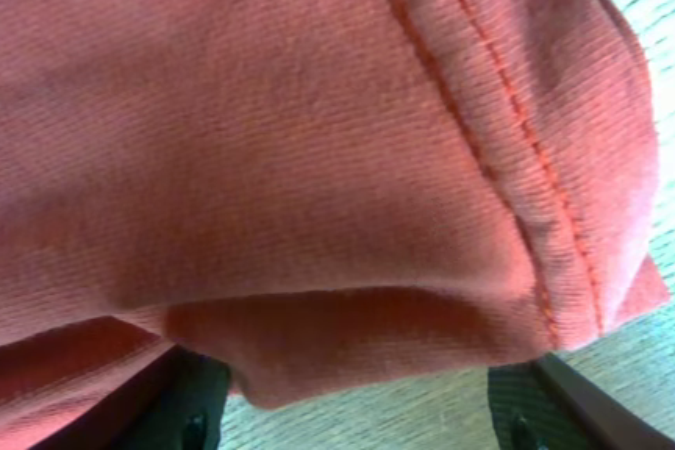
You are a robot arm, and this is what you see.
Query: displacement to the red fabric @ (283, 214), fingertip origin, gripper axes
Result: 10 millimetres to the left, 36 millimetres up and 10 millimetres back
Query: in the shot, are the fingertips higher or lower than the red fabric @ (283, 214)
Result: lower
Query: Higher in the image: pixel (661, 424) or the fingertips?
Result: the fingertips
